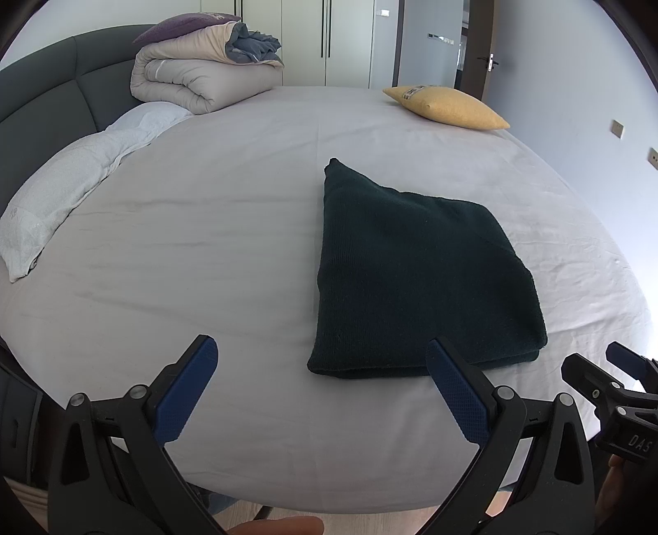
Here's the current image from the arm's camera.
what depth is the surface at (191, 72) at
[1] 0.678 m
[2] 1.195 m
[1]
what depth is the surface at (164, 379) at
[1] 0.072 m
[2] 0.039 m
[1]
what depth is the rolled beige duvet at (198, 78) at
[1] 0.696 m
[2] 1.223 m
[1]
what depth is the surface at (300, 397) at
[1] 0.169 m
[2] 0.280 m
[1]
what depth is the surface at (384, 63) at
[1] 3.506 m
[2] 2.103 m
[2]
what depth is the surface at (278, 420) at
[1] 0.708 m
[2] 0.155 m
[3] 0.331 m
[2]
